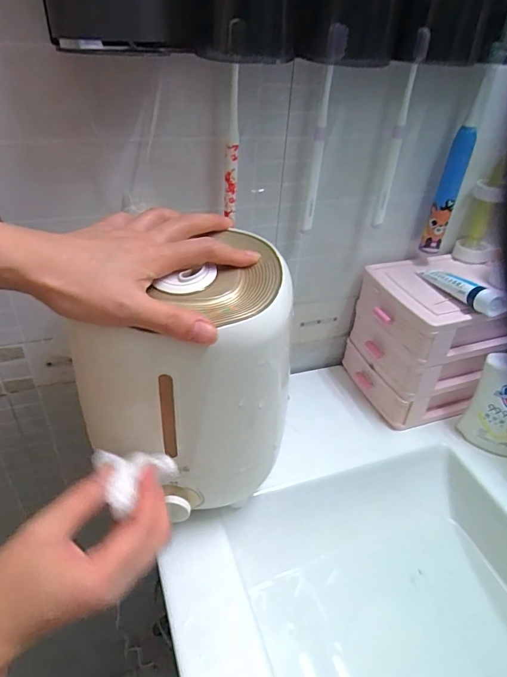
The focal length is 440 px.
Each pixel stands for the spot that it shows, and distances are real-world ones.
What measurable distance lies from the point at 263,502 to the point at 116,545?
0.206 m

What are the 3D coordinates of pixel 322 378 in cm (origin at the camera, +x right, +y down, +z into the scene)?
(9.5, 5.5, 60.0)

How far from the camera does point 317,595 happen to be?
441 mm

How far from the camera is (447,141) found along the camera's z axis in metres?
0.465

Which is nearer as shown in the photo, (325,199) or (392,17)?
(392,17)

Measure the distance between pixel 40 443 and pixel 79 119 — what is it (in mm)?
363

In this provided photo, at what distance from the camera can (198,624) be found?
344mm

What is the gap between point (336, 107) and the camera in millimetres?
400

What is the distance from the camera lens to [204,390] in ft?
0.986

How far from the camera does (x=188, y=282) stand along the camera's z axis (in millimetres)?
307

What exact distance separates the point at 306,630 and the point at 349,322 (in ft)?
1.155

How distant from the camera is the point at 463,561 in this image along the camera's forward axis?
0.474 meters

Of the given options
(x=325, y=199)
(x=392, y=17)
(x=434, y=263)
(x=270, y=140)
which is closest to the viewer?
(x=392, y=17)

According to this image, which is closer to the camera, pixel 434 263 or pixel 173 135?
pixel 173 135

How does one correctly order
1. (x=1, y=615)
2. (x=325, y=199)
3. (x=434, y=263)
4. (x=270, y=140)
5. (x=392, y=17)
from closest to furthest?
(x=1, y=615), (x=392, y=17), (x=270, y=140), (x=325, y=199), (x=434, y=263)

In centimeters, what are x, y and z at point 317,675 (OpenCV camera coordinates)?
(5.9, 31.0, 40.3)

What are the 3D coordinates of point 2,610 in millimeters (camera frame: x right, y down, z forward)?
(-142, 154, 248)

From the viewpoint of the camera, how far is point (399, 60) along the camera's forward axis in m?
0.377

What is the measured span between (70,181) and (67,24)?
11.2cm

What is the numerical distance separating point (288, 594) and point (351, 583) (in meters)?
0.068

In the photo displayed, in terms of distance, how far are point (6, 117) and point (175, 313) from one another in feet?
0.732

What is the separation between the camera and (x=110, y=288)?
26.7 cm

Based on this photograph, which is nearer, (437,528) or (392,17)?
(392,17)
